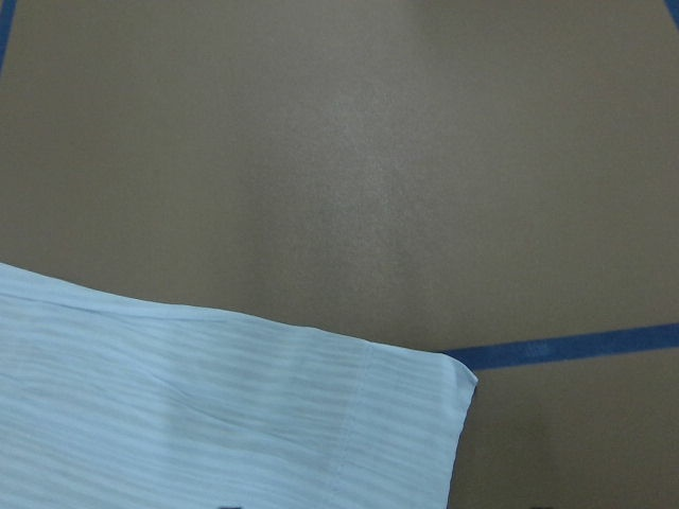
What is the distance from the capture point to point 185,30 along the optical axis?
29.5 cm

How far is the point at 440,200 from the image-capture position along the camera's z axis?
23.9 cm

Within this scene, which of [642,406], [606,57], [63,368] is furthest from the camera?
[606,57]

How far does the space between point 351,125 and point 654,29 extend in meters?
0.174

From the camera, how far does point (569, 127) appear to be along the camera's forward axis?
24.8cm

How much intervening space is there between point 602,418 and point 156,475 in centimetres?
18.3

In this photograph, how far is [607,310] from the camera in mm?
213

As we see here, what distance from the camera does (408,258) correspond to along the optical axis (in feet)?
0.753

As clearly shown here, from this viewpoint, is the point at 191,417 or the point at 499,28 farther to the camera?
the point at 499,28

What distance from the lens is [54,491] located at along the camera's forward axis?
204mm

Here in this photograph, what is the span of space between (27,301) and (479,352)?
0.214 metres

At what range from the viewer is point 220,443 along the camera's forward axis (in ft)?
0.672

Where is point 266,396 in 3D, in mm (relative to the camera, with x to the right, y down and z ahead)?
(-32, 61, 210)

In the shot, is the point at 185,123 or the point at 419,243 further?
the point at 185,123

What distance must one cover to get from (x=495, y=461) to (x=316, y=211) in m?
0.136

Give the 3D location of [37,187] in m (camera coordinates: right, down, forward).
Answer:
(-0.163, -0.035, 0.263)

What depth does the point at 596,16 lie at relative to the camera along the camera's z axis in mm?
273

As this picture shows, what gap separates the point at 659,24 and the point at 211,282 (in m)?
0.276

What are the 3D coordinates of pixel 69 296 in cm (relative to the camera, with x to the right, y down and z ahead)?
(-13.1, 2.1, 23.6)

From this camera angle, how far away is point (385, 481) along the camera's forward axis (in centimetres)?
19.4

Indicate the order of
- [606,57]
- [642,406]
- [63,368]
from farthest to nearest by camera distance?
1. [606,57]
2. [63,368]
3. [642,406]

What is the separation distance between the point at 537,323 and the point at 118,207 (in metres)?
0.212

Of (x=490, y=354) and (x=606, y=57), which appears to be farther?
(x=606, y=57)
